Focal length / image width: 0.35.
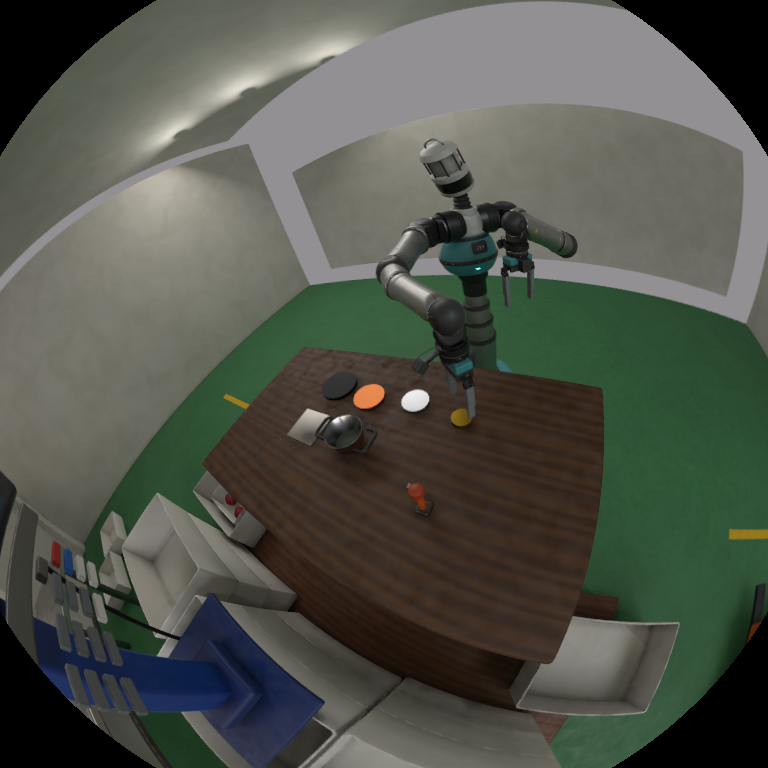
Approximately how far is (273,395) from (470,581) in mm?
915

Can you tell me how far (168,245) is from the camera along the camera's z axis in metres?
2.419

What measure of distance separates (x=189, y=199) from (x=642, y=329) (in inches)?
219.15

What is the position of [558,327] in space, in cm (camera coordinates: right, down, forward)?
(153.8, -49.8, 199.3)

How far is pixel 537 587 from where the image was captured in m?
0.339

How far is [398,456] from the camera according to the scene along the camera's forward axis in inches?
25.75

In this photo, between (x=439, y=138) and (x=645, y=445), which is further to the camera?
(x=439, y=138)

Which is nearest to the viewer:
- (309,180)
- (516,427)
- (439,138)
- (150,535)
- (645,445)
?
(516,427)

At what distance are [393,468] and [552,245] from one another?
2.467 ft

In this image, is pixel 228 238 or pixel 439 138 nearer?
pixel 439 138

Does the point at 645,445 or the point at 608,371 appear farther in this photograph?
the point at 608,371

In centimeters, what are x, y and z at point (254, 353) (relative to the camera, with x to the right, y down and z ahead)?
(-173.2, -40.8, 330.2)

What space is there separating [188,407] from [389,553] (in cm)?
354.0

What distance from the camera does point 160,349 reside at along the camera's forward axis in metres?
2.676

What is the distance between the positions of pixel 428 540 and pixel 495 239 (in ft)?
12.849

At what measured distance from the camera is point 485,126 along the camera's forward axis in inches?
81.16

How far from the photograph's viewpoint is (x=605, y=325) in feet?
5.989

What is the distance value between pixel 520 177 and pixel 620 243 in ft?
5.176

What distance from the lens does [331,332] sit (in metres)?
3.014

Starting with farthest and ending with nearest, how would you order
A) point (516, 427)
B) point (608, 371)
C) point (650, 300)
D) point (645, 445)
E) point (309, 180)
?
1. point (309, 180)
2. point (650, 300)
3. point (608, 371)
4. point (645, 445)
5. point (516, 427)

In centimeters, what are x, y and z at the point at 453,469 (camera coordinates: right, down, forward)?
(16.0, 19.7, 58.4)

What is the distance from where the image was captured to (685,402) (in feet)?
3.428

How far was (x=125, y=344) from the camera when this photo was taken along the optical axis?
2.229 m
